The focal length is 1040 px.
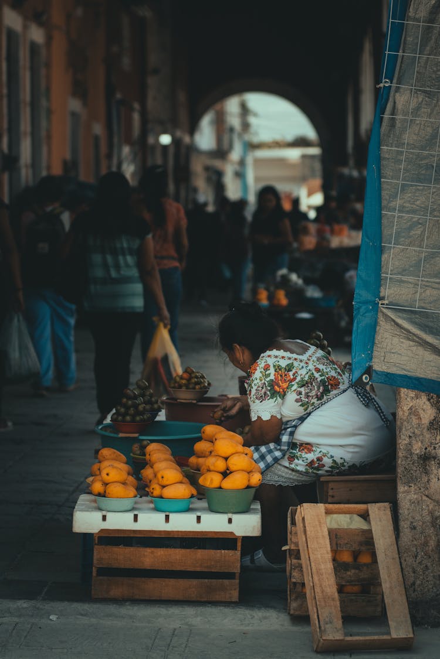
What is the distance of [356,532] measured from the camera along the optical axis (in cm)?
386

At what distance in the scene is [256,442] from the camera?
14.5 ft

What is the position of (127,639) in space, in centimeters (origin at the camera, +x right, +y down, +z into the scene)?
(-33, 110, 366)

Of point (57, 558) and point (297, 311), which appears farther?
point (297, 311)

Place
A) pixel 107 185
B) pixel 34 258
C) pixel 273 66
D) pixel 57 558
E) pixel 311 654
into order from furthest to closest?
pixel 273 66 → pixel 34 258 → pixel 107 185 → pixel 57 558 → pixel 311 654

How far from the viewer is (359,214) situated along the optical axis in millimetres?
13383

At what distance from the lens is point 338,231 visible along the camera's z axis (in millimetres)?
13062

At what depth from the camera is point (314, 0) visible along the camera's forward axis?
101ft

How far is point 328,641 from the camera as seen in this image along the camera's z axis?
11.5 ft

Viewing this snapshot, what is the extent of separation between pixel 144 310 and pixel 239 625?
16.0 ft

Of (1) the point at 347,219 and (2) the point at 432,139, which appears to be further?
(1) the point at 347,219

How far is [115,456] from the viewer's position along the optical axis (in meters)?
4.52

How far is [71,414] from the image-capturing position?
8016 millimetres

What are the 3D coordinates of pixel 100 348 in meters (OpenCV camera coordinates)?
(-0.80, 0.13, 6.91)

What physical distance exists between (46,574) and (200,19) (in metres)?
30.1

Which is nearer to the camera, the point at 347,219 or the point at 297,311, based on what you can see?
the point at 297,311

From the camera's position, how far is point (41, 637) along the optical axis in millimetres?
3668

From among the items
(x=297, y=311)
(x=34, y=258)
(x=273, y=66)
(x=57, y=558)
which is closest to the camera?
(x=57, y=558)

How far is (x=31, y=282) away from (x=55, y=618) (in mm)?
5083

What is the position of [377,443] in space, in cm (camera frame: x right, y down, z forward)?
(67, 48, 439)

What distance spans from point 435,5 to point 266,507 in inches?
85.4

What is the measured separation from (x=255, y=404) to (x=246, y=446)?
0.23m

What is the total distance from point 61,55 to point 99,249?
368 inches
